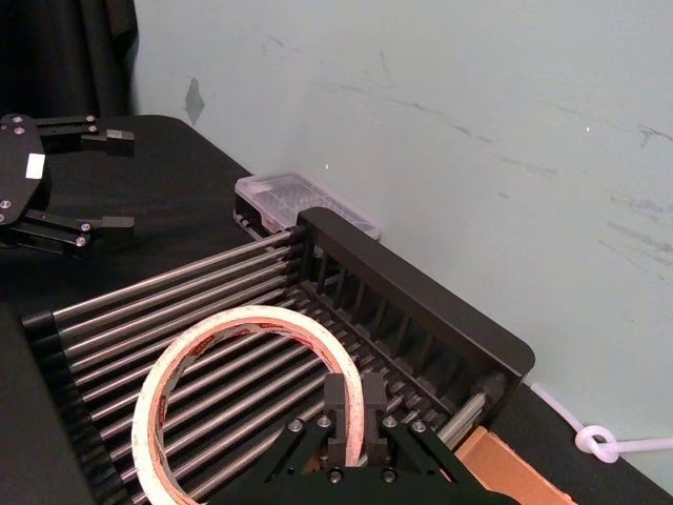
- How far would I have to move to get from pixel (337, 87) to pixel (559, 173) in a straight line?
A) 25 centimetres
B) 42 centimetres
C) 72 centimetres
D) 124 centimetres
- A
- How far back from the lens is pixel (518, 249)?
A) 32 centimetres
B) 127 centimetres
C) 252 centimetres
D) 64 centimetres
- A
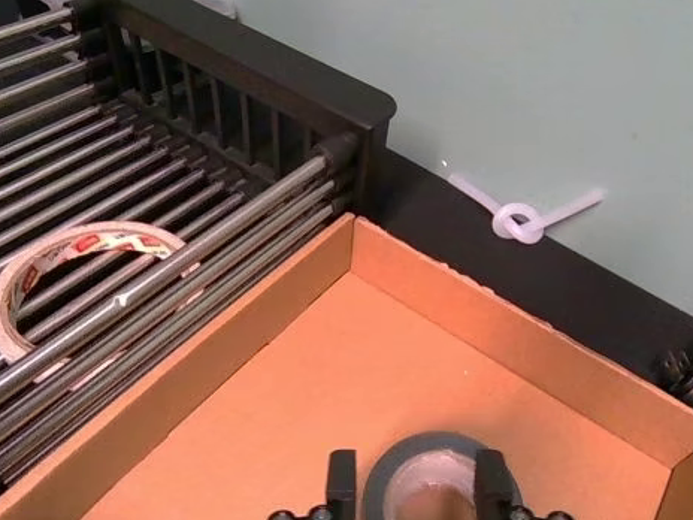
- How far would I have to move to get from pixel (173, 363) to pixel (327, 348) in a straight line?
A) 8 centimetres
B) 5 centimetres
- A
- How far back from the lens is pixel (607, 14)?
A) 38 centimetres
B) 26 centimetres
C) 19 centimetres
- B
